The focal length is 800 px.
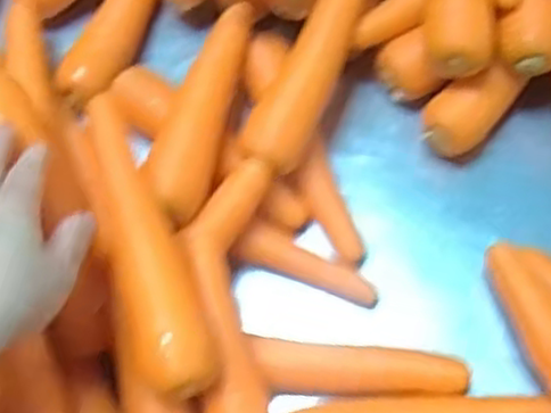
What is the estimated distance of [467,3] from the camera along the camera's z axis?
520 millimetres

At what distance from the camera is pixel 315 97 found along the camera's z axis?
52.0 cm

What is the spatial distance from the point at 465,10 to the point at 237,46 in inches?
6.07

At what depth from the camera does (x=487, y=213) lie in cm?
55.5

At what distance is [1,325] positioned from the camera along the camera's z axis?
0.345m

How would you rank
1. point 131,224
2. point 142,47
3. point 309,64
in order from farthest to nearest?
point 142,47 > point 309,64 > point 131,224

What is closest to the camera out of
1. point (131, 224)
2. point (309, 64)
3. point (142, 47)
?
point (131, 224)

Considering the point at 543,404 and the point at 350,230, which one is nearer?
the point at 543,404

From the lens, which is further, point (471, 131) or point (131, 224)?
point (471, 131)

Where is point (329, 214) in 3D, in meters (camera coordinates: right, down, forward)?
(0.036, 0.005, 0.534)

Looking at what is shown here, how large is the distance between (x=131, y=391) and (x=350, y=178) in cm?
21.3

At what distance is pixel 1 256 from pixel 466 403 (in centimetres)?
27.7

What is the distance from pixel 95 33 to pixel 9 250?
268mm

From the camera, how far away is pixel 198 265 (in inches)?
18.46

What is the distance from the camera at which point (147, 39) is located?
62.4 centimetres

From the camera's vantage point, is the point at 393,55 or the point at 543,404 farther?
the point at 393,55

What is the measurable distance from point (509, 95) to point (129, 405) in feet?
1.058

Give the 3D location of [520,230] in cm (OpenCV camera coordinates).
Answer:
(16.9, 1.6, 55.1)

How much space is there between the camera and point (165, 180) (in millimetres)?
483

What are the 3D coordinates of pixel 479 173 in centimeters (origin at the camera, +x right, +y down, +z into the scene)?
(14.5, -2.4, 56.6)

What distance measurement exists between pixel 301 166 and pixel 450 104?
112 mm

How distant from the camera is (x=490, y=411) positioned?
47.6 cm

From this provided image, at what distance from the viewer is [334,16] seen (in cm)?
53.2
